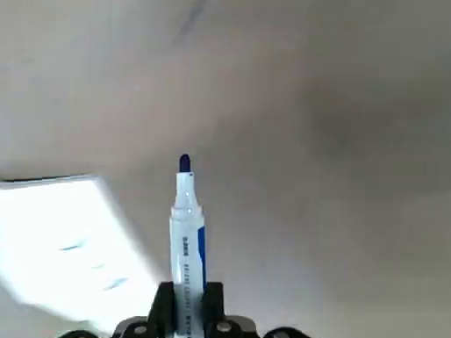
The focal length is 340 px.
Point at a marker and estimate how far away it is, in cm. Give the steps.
Pixel: (186, 219)
Endpoints: (171, 270), (204, 270)
Apparent size = 204 - 171 = 33 px
Real size ≈ 1.3 cm
Distance from the camera = focal length · real size / apparent size = 340 · 1.3 / 33 = 13.4 cm
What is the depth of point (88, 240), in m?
0.31
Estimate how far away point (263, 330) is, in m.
0.30
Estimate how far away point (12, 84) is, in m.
0.23
